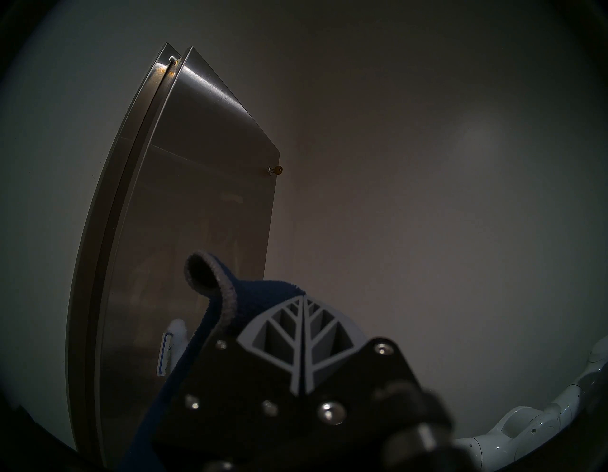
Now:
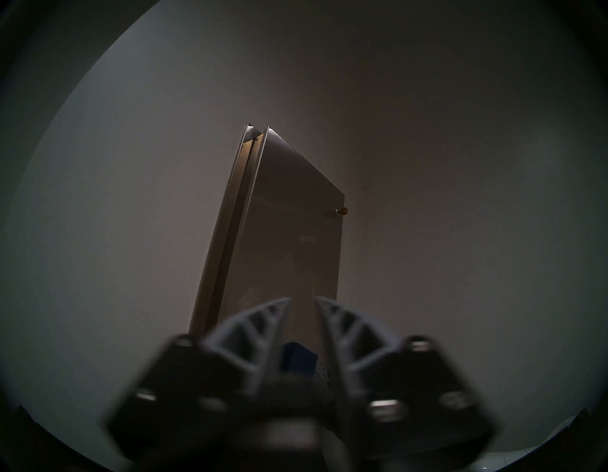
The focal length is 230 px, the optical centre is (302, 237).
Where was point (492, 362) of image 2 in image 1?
[420, 336]
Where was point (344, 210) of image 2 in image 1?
[278, 169]
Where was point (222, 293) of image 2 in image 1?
[106, 265]
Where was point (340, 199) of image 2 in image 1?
[275, 156]
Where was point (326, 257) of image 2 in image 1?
[254, 222]
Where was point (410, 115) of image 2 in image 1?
[356, 79]
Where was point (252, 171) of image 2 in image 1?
[160, 99]
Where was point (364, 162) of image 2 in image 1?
[303, 122]
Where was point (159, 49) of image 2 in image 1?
out of view
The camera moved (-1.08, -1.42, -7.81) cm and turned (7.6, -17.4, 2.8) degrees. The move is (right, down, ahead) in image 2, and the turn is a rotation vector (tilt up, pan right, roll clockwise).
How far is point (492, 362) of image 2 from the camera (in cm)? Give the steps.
Same point in image 1: (420, 336)
Lens distortion: too large to triangulate
Depth: about 47.9 cm
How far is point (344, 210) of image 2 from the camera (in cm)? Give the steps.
Same point in image 1: (278, 169)
Lens distortion: small
With the camera's turn undone = (278, 169) rotated by (-7.6, 17.4, -2.8) degrees = (346, 200)
Parallax in y = 200 - 210 = -10 px
Pixels from centre = 200 - 237 = -37 px
Depth = (focal length * move down - pixels from centre * move ahead) / parallax = (230 * (-1.42) - (-37) * (-7.81)) / (-10) = (-326.6 - 288.97) / (-10) = -615.57 / (-10) = 61.6 cm
